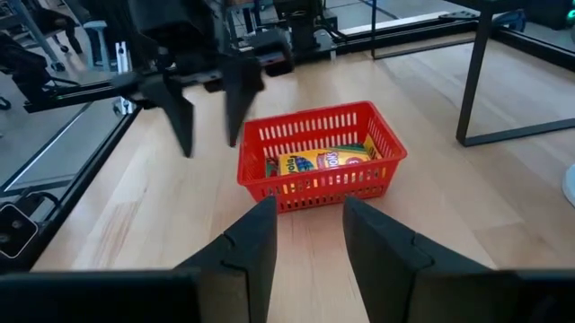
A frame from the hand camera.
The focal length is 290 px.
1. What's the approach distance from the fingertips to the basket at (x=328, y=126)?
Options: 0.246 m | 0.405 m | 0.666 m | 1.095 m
0.246 m
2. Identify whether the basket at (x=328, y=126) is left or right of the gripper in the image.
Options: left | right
right
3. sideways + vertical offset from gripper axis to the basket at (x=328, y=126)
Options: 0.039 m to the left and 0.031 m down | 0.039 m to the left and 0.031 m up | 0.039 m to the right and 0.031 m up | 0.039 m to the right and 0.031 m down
0.039 m to the right and 0.031 m down
